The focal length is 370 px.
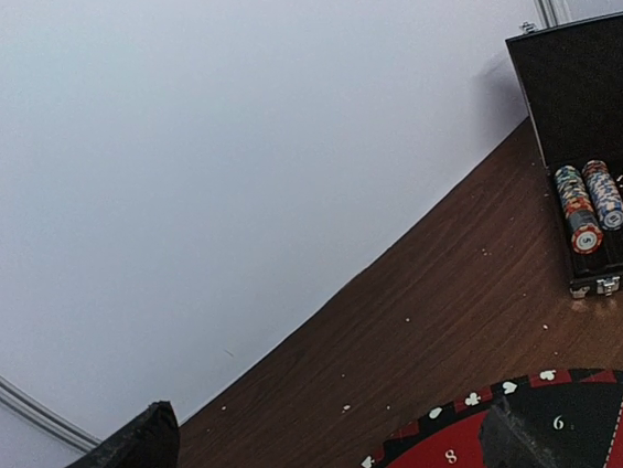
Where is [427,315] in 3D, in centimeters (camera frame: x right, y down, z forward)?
(14.9, 10.4, 45.4)

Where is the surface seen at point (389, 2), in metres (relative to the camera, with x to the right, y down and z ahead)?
(0.112, -0.342, 0.468)

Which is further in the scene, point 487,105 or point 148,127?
point 487,105

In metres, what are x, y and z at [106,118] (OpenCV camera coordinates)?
(-0.248, -0.139, 0.387)

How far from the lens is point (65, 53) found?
1.117 feet

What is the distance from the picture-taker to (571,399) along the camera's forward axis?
271mm

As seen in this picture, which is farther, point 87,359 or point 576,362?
point 87,359

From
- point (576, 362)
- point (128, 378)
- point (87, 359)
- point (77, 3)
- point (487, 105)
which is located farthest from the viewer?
point (487, 105)

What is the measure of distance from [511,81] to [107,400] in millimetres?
909

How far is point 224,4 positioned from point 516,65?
1.360 ft

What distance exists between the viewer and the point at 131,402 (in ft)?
1.685

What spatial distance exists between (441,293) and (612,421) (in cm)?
27.2

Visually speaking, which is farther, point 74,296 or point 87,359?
point 87,359

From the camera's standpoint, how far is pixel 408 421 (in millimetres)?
360

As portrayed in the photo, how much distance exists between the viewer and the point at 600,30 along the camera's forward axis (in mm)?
371

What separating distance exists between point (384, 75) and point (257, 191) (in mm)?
250

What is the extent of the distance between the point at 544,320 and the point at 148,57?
0.551 meters

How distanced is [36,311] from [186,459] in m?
0.310

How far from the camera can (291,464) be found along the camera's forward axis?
15.38 inches

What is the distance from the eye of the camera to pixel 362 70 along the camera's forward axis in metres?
0.489

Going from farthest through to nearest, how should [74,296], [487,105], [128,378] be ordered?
1. [487,105]
2. [128,378]
3. [74,296]

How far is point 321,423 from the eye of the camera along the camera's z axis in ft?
1.368

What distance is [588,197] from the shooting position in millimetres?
390
